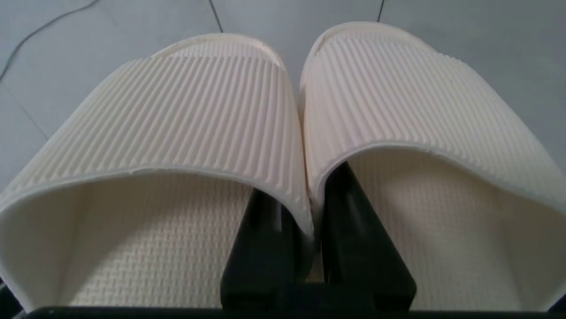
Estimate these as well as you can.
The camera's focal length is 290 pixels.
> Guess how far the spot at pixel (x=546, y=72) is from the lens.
In camera coordinates, the spot at pixel (x=546, y=72) has a depth of 0.324m.
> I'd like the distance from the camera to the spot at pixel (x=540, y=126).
As far as I can tell, the spot at pixel (x=540, y=126) is 0.301m from the camera.
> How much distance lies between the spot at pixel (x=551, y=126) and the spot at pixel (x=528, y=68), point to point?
The distance of the spot at pixel (x=551, y=126) from the spot at pixel (x=528, y=68) is about 0.076m.
